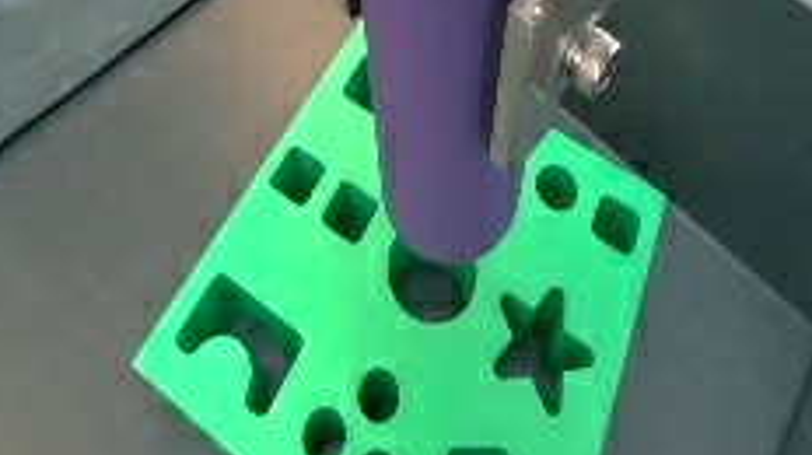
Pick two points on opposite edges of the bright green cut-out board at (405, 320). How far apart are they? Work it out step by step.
True size ≈ 22.7 cm
Edges: (233, 211), (600, 444)
Size in pixels = sqrt((600 - 233)^2 + (444 - 211)^2) = 435 px
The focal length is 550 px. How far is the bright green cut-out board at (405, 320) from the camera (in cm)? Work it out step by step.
Distance from the camera = focal length * true size / size in pixels = 550 * 22.7 / 435 = 28.7 cm
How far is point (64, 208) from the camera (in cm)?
38.2
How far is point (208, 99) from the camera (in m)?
0.428
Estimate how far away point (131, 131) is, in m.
0.413
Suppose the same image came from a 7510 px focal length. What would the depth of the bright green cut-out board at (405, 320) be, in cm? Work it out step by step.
Distance from the camera = focal length * true size / size in pixels = 7510 * 22.7 / 435 = 391.9 cm
